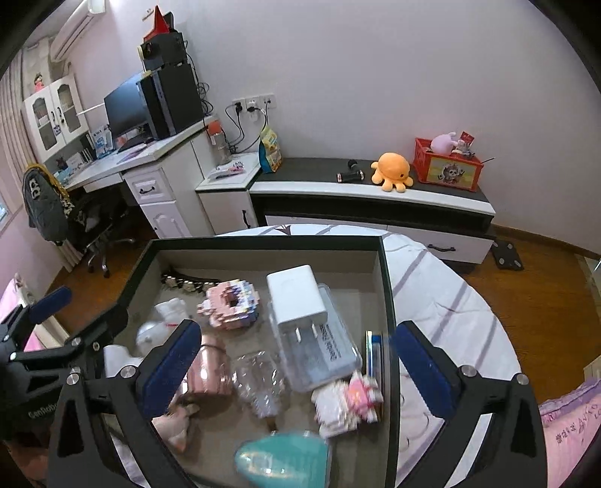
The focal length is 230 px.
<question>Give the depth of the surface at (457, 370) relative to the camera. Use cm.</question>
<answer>6.4</answer>
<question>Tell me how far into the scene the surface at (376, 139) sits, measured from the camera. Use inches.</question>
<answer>41.4</answer>
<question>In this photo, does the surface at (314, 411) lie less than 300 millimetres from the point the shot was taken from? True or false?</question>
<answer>true</answer>
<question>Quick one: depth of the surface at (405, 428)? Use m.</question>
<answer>0.139</answer>
